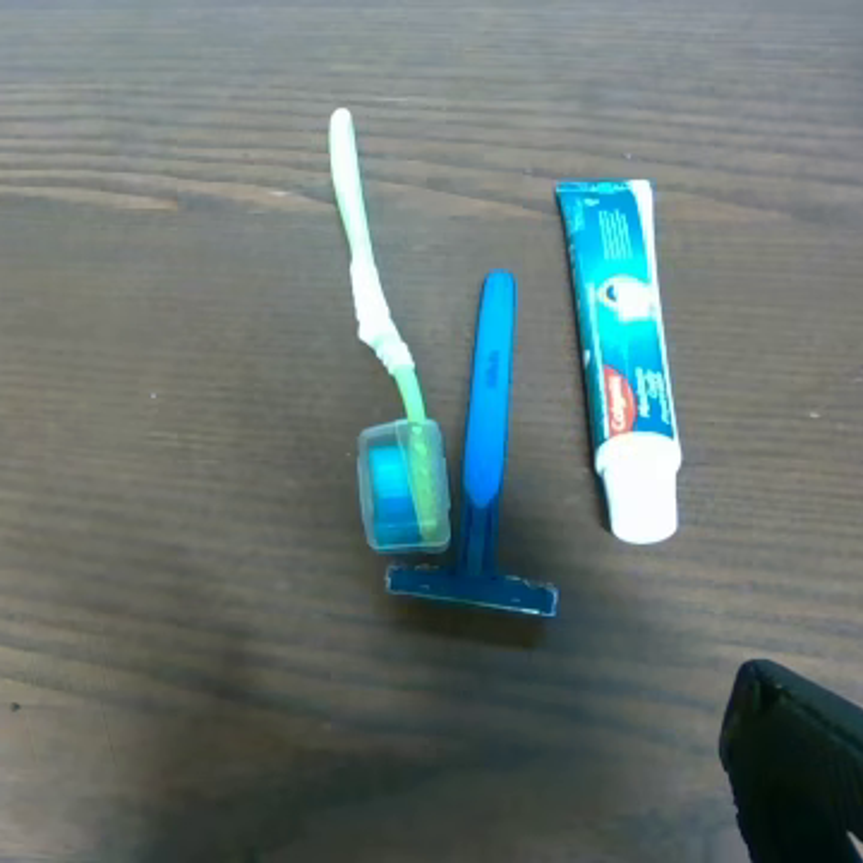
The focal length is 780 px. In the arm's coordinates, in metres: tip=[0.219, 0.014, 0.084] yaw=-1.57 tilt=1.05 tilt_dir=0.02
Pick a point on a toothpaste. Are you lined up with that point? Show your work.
Toothpaste: at (617, 336)
Going straight down, the gripper lands at: (345, 822)
Gap right in the picture ~ 0.079 m
Gap up in the picture ~ 0.122 m
Picture right, in the arm's axes = (cos(yaw), sin(yaw)) = (cos(-1.57), sin(-1.57)) = (0.001, -1.000)
Picture up, in the arm's axes = (-sin(yaw), cos(yaw)) = (1.000, 0.001)
Move = gap right * picture right + gap up * picture up = 0.079 * (0.001, -1.000) + 0.122 * (1.000, 0.001) = (0.122, -0.079) m
Target = tip + move = (0.219, 0.014) + (0.122, -0.079) = (0.341, -0.065) m
Length of the move = sqrt(0.122**2 + (-0.079)**2) = 0.145 m
Lined up (within 0.02 m)? 0.145 >= 0.02, so no
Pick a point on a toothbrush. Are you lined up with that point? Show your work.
Toothbrush: at (370, 303)
Going straight down, the gripper lands at: (345, 822)
Gap right in the picture ~ 0.009 m
Gap up in the picture ~ 0.154 m
Picture right, in the arm's axes = (cos(yaw), sin(yaw)) = (cos(-1.57), sin(-1.57)) = (0.001, -1.000)
Picture up, in the arm's axes = (-sin(yaw), cos(yaw)) = (1.000, 0.001)
Move = gap right * picture right + gap up * picture up = 0.009 * (0.001, -1.000) + 0.154 * (1.000, 0.001) = (0.154, -0.009) m
Target = tip + move = (0.219, 0.014) + (0.154, -0.009) = (0.373, 0.005) m
Length of the move = sqrt(0.154**2 + (-0.009)**2) = 0.154 m
Lined up (within 0.02 m)? 0.154 >= 0.02, so no
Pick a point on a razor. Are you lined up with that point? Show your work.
Razor: at (487, 444)
Going straight down, the gripper lands at: (345, 822)
Gap right in the picture ~ 0.040 m
Gap up in the picture ~ 0.093 m
Picture right, in the arm's axes = (cos(yaw), sin(yaw)) = (cos(-1.57), sin(-1.57)) = (0.001, -1.000)
Picture up, in the arm's axes = (-sin(yaw), cos(yaw)) = (1.000, 0.001)
Move = gap right * picture right + gap up * picture up = 0.040 * (0.001, -1.000) + 0.093 * (1.000, 0.001) = (0.093, -0.040) m
Target = tip + move = (0.219, 0.014) + (0.093, -0.040) = (0.312, -0.026) m
Length of the move = sqrt(0.093**2 + (-0.040)**2) = 0.101 m
Lined up (within 0.02 m)? 0.101 >= 0.02, so no
